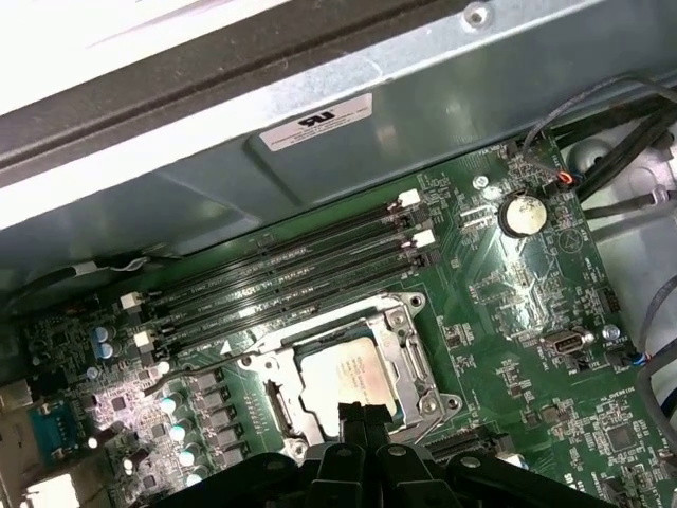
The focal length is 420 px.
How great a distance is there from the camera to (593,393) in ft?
0.694

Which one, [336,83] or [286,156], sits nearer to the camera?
[336,83]

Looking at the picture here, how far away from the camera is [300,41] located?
70 millimetres

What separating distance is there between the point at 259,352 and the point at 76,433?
0.362 feet

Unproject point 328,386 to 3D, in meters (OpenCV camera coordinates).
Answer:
(-0.005, 0.064, 0.211)

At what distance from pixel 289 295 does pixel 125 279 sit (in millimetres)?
90

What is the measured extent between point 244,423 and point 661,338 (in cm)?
22.8

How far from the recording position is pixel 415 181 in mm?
218

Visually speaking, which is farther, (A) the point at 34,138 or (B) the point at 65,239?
(B) the point at 65,239

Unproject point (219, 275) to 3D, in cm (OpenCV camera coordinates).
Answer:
(-6.3, 0.9, 22.1)

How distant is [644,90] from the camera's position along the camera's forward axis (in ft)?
0.718

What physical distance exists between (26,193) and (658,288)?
0.275 meters

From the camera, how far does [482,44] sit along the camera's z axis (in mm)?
71

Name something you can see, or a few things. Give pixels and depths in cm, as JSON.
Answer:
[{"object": "cpu", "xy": [341, 378], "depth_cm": 21.0}, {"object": "cover", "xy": [415, 355], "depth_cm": 21.0}]

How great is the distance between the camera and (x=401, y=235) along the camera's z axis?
8.41 inches

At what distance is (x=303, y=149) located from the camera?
0.419ft

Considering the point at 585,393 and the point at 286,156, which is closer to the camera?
the point at 286,156

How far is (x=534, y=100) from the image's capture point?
0.544ft
